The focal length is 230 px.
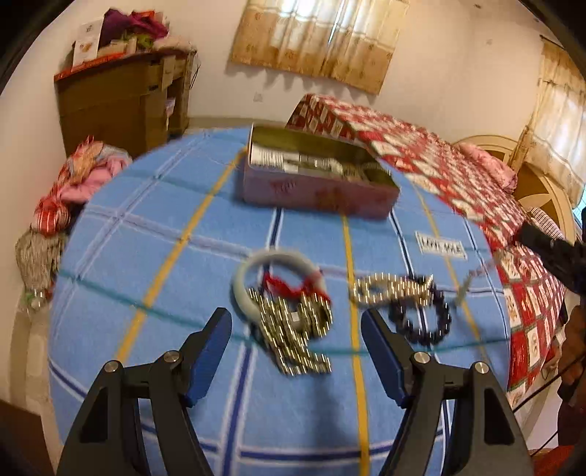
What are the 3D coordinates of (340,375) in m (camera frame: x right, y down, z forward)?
(0.031, 0.087, 0.140)

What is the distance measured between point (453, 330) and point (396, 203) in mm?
218

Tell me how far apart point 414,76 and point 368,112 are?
157.7 centimetres

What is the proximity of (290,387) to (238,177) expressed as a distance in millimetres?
250

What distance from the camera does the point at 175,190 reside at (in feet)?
0.744

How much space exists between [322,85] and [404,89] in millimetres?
967

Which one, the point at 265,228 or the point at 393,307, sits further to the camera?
the point at 265,228

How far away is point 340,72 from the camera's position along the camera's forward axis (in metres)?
1.594

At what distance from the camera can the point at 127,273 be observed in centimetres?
14.5

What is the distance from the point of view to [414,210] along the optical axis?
33.0 cm

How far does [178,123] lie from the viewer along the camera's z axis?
1476mm

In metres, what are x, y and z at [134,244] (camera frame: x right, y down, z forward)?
(-0.145, -0.008, 0.165)

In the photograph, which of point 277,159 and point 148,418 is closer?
point 148,418

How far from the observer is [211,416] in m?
0.099

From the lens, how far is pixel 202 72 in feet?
4.678

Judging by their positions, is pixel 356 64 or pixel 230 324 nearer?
pixel 230 324

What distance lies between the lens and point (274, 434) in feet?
0.329
